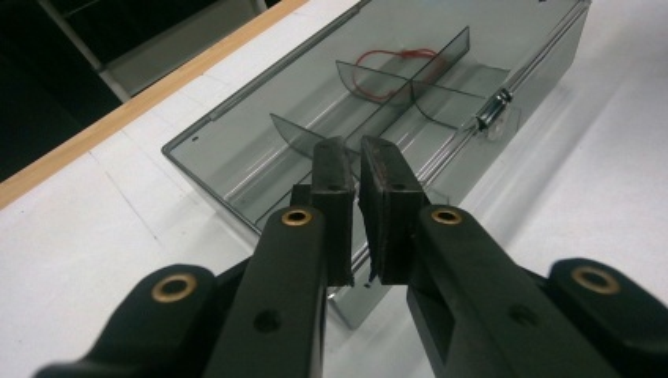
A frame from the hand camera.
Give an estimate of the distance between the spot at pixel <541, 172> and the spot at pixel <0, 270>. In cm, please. 32.6cm
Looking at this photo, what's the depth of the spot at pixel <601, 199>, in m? 0.145m
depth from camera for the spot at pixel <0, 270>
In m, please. 0.221m
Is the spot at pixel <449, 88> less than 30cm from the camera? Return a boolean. true
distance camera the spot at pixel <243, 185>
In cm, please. 20.8cm
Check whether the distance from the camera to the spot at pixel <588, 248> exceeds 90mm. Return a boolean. true
